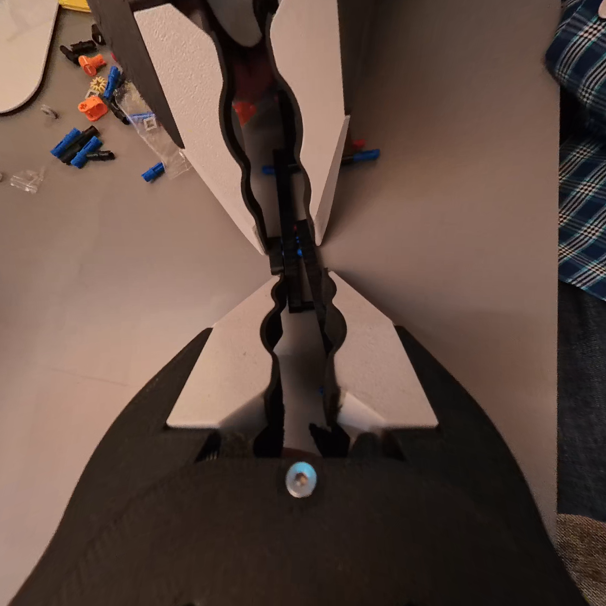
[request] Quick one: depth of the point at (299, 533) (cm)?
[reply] The camera is 4.2 centimetres from the point at (299, 533).
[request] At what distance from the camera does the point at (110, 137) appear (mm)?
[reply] About 175 millimetres from the camera.
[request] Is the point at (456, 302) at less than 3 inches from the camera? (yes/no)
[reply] no
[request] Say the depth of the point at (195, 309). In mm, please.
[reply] Looks like 157 millimetres.
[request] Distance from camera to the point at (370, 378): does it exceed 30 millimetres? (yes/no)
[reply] yes
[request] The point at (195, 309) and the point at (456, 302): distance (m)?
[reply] About 0.156 metres apart.
